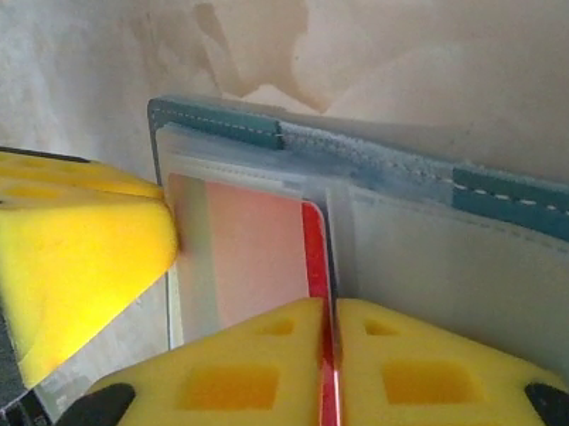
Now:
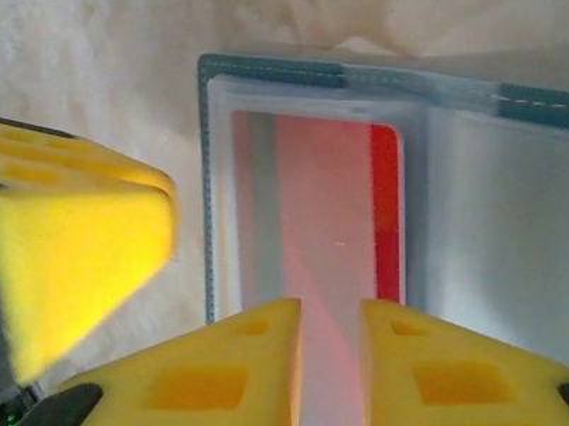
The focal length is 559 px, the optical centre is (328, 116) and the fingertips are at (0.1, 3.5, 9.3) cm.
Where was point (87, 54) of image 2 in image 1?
[44, 91]
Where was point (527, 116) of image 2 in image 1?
[452, 199]
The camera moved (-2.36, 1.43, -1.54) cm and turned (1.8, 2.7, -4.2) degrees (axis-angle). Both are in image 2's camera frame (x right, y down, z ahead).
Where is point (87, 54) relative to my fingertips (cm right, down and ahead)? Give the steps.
Same point in image 1: (44, 91)
Lens distortion: small
Without the rotation = (44, 91) rotated by (-1.8, -2.7, 4.2) degrees = (13, 86)
Parallax in x = 13 - 87 = -74 px
Pixels from centre = 13 - 328 = -315 px
Depth = (focal length * move right - pixels from centre * move ahead) / parallax = (559 * (-2.36) - (-315) * (-1.54)) / (-74) = (-1319.24 - 485.1) / (-74) = -1804.34 / (-74) = 24.4 cm
Right of the camera = (x - centre x) * depth / focal length = (87 - 328) * 24.4 / 559 = -10.5 cm
Down from the camera = (y - centre y) * depth / focal length = (54 - 116) * 24.4 / 559 = -2.7 cm
Offset = (right, down, depth) - fingertips = (-10.5, -2.7, 24.4) - (0.1, 3.5, 9.3) = (-10.6, -6.2, 15.1) cm
If I closed now, would that point be between the fingertips? no
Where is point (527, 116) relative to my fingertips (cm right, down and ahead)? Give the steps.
Same point in image 1: (452, 199)
Lens distortion: small
Without the rotation = (452, 199) rotated by (-1.8, -2.7, 4.2) degrees = (418, 224)
Parallax in x = 418 - 527 = -109 px
Pixels from centre = 418 - 328 = 90 px
Depth = (focal length * move right - pixels from centre * move ahead) / parallax = (559 * (-2.36) - 90 * (-1.54)) / (-109) = (-1319.24 - (-138.6)) / (-109) = -1180.64 / (-109) = 10.8 cm
Right of the camera = (x - centre x) * depth / focal length = (527 - 328) * 10.8 / 559 = 3.8 cm
Down from the camera = (y - centre y) * depth / focal length = (116 - 116) * 10.8 / 559 = 0.0 cm
Offset = (right, down, depth) - fingertips = (3.8, 0.0, 10.8) - (0.1, 3.5, 9.3) = (3.7, -3.5, 1.5) cm
If I closed now, would that point be between the fingertips? no
